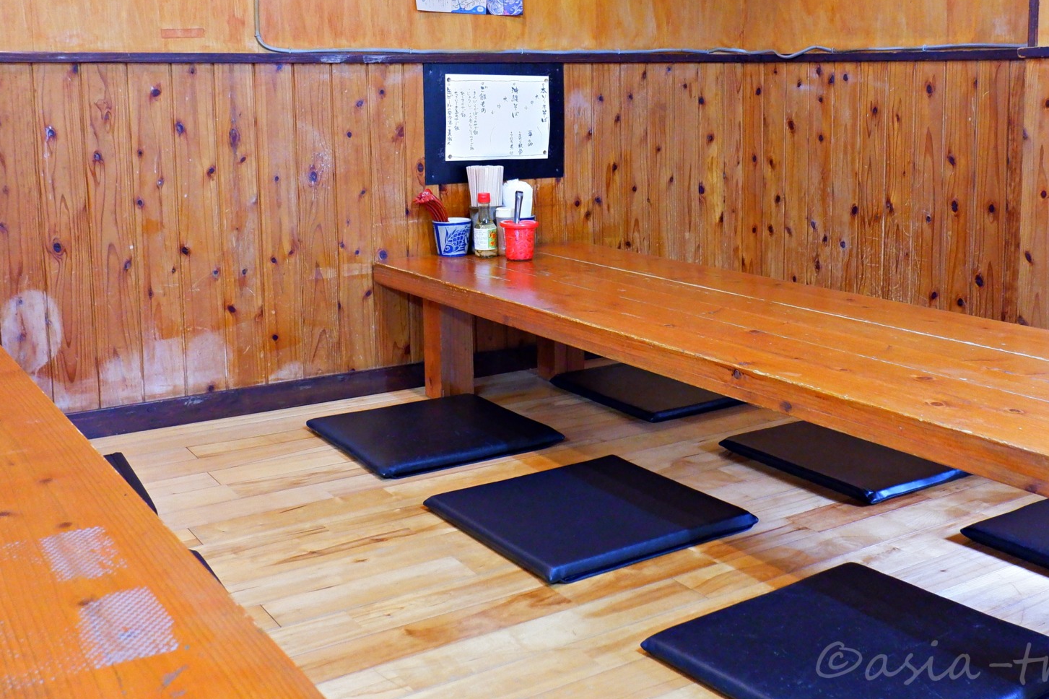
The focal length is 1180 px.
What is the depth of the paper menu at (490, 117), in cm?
303.6
